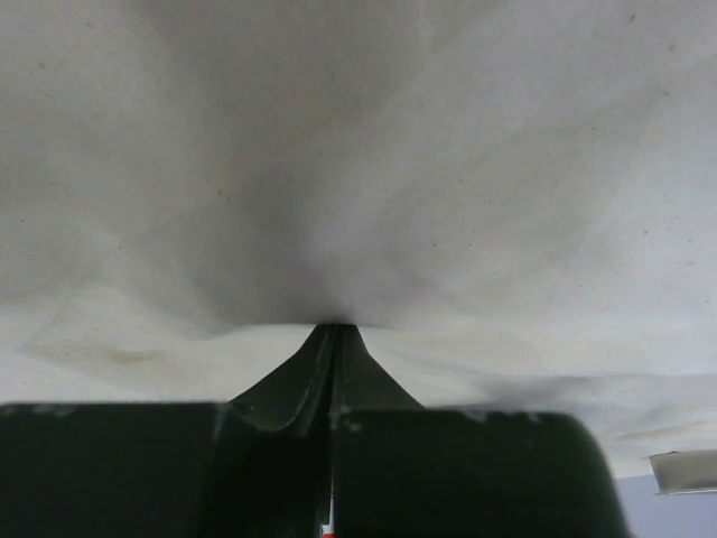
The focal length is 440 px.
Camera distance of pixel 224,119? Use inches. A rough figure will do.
3 inches

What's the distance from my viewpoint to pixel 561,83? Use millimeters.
70 millimeters

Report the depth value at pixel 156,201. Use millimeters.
89 millimeters

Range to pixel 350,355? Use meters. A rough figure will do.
0.10 meters

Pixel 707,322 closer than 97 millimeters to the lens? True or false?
false

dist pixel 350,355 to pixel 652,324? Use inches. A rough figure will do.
5 inches

